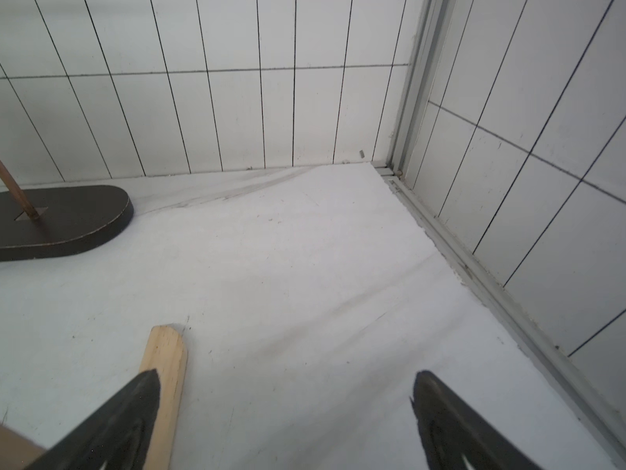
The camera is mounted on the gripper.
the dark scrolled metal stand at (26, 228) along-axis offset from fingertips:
0.204 meters
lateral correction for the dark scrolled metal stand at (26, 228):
left
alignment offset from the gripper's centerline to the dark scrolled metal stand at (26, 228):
0.297 meters left / 0.038 meters down
